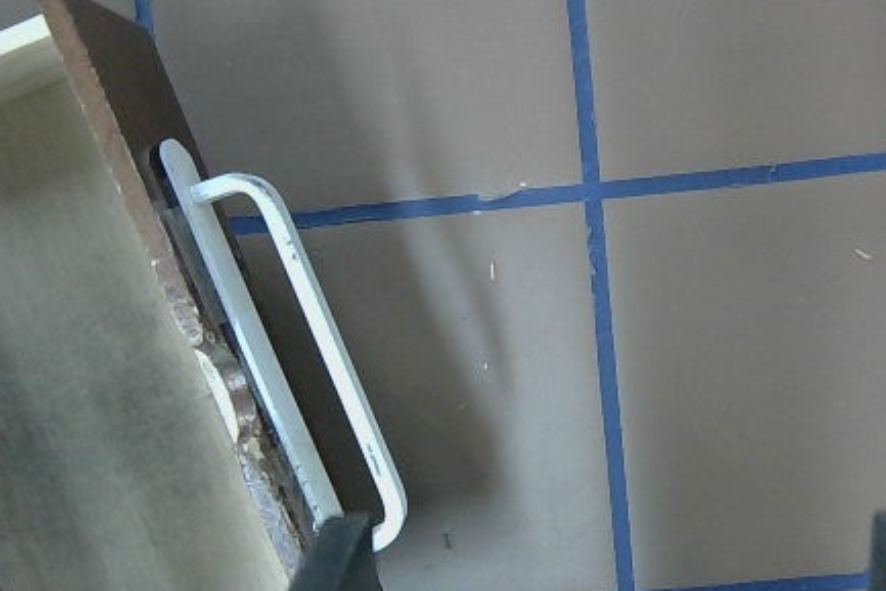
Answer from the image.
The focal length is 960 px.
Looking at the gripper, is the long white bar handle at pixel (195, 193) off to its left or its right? left
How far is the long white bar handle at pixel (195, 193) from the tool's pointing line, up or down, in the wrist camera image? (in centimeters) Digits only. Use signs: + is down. -4.0
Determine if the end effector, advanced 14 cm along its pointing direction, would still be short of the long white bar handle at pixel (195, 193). yes
